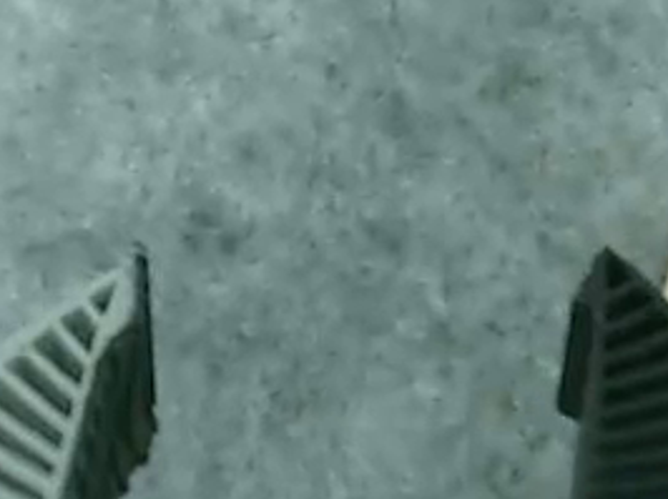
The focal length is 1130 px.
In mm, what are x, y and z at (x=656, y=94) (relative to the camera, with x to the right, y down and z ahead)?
(46, -22, 163)

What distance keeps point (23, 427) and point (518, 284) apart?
0.079 metres

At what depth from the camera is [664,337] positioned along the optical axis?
0.112 metres

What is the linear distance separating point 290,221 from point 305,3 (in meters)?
0.028

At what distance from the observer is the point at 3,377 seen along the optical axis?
0.105 m

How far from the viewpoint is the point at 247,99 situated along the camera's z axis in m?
0.142

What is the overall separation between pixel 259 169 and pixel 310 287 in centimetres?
1.7

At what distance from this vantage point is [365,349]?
15.3 cm

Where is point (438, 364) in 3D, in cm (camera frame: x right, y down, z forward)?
(1.4, 1.6, 15.7)

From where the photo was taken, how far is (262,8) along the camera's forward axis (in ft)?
0.461

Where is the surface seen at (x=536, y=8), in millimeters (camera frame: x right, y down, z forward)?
(28, -33, 154)

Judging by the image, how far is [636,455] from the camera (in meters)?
0.099

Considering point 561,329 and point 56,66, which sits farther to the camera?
point 561,329

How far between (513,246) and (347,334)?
0.088ft

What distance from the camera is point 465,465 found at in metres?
0.161

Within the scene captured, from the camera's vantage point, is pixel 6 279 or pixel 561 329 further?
pixel 561 329

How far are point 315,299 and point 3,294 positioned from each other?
1.56 inches

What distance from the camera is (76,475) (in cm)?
10.0

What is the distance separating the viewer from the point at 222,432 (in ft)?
0.485

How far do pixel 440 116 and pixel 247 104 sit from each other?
0.089 feet
